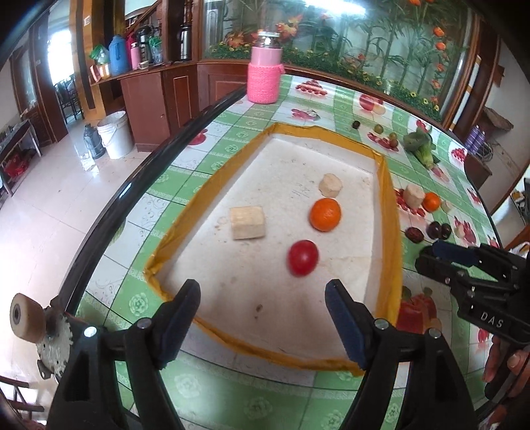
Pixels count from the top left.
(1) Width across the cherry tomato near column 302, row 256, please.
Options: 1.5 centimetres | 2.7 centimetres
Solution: 2.7 centimetres
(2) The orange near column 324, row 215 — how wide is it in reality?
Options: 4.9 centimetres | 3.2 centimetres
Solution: 3.2 centimetres
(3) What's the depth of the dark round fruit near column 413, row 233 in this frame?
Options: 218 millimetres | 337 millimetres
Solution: 218 millimetres
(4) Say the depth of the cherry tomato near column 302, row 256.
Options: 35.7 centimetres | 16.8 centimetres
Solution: 16.8 centimetres
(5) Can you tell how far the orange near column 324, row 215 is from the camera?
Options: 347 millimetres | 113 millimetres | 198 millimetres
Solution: 198 millimetres
